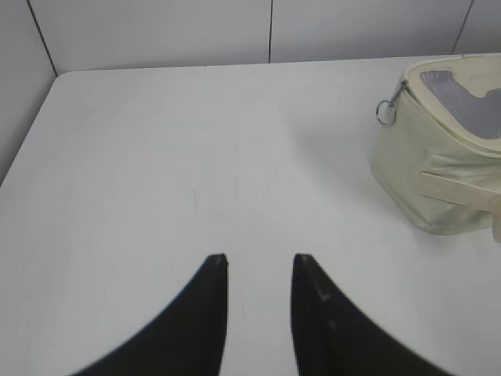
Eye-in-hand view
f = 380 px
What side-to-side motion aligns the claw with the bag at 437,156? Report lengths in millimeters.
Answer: right by 172 mm
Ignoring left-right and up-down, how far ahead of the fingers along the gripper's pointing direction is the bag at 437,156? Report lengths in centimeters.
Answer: 25.0 cm
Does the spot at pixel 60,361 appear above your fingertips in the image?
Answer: no
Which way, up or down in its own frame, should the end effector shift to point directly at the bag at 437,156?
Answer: down
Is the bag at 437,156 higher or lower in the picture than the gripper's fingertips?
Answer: higher
